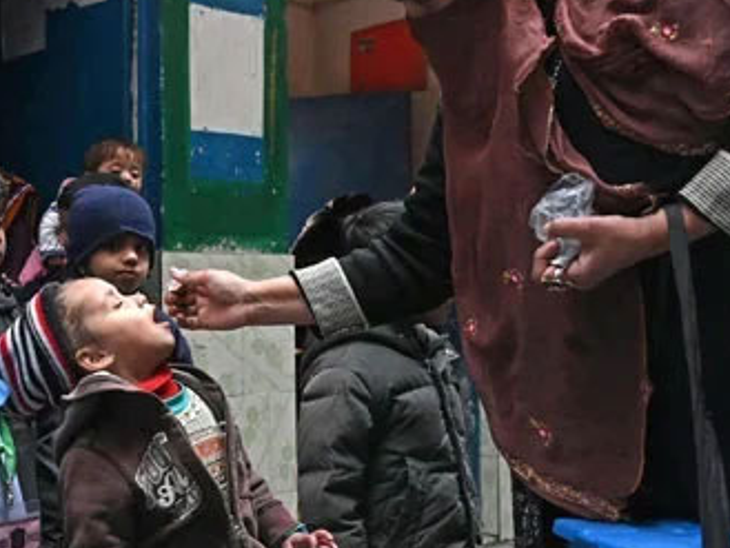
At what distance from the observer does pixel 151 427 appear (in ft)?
7.95

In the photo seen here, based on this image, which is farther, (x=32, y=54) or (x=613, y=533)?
(x=32, y=54)

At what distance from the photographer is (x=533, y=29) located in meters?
1.64

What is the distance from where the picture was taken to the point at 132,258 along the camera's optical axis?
3.52 meters

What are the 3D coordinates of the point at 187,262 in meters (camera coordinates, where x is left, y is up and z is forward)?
(0.68, 0.04, 5.09)

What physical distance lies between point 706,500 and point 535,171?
0.43m

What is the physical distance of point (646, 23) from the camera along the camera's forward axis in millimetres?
1553

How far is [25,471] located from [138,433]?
293 mm

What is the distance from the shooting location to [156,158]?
5.08 metres

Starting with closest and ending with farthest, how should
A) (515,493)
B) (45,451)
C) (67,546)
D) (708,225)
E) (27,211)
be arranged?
(708,225)
(515,493)
(67,546)
(45,451)
(27,211)

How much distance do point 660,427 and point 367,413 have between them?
5.02ft

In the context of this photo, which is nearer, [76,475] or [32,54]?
[76,475]

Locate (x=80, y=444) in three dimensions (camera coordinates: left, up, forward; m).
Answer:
(0.52, -0.31, 2.40)

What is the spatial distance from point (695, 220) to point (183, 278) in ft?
3.10

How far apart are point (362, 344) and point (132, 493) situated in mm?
1031

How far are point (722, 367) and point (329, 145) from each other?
20.3 feet

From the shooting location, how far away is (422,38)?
185 centimetres

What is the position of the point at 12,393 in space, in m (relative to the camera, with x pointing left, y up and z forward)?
(0.69, -0.23, 2.55)

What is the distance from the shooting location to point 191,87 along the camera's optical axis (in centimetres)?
518

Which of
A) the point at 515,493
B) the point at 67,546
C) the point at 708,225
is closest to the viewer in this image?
the point at 708,225

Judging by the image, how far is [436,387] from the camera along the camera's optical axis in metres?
3.34

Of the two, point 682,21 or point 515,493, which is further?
point 515,493

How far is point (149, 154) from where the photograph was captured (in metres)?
5.09
